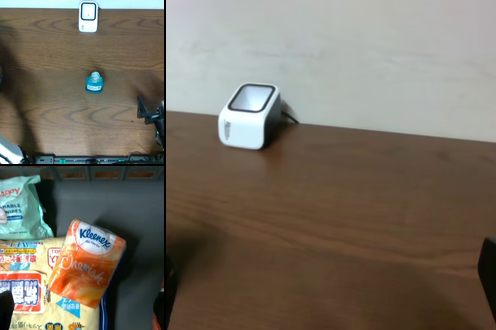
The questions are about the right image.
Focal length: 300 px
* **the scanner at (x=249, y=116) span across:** 11.6 cm
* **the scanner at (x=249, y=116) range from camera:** 49.5 cm
